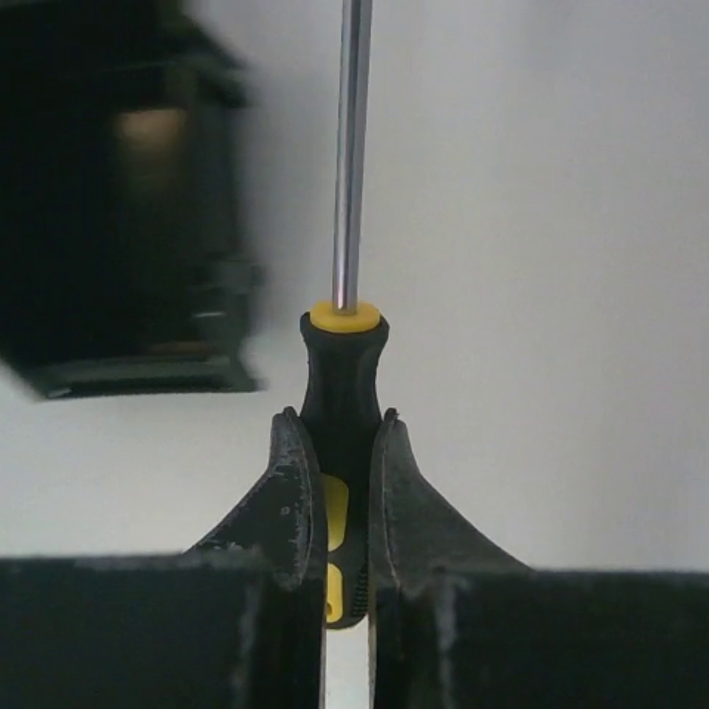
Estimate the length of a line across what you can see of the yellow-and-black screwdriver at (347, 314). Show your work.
Physical size ≈ 1.4 cm
Edge pixels: (308, 313), (380, 315)
Apparent size = √((380 − 308)² + (315 − 313)²) = 72 px
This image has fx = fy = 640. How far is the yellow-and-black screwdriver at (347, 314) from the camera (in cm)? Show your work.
Distance = focal length × physical size ÷ apparent size = 640 × 1.4 ÷ 72 = 12.4 cm
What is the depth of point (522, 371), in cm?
31.6
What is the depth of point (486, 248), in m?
0.310
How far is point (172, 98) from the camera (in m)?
0.321
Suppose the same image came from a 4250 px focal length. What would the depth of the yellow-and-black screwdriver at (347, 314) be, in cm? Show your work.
Distance = focal length × physical size ÷ apparent size = 4250 × 1.4 ÷ 72 = 82.6 cm
